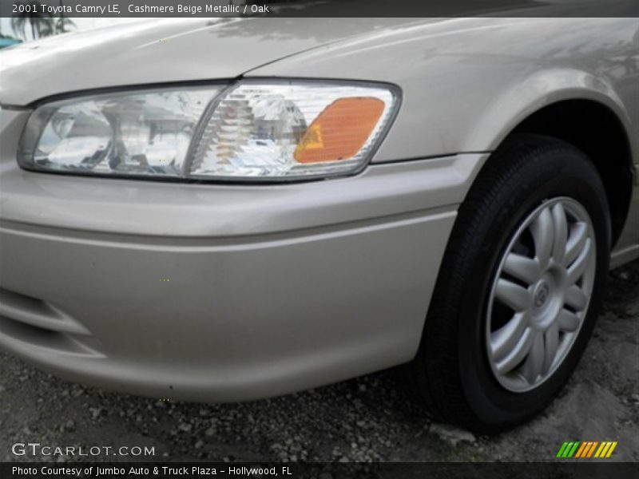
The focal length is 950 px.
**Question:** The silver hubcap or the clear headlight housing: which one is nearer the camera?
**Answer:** The clear headlight housing.

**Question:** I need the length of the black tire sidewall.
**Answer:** 0.57 meters.

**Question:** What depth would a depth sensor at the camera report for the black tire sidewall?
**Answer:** 1.78 meters.

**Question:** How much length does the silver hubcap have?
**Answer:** 0.41 meters.

